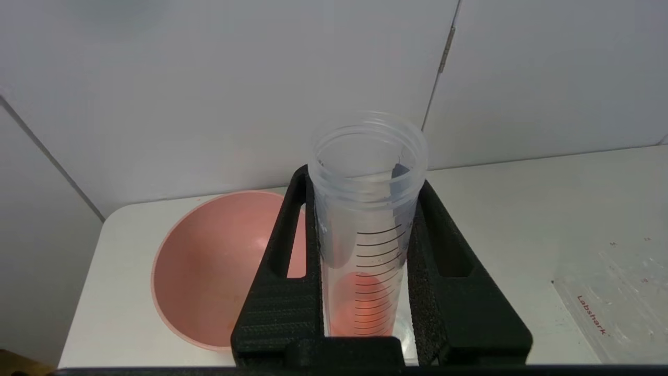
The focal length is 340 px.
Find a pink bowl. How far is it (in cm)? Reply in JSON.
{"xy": [214, 244], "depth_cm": 34.6}
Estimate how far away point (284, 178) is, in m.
0.43
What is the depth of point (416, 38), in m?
0.32
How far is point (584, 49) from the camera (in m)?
0.36
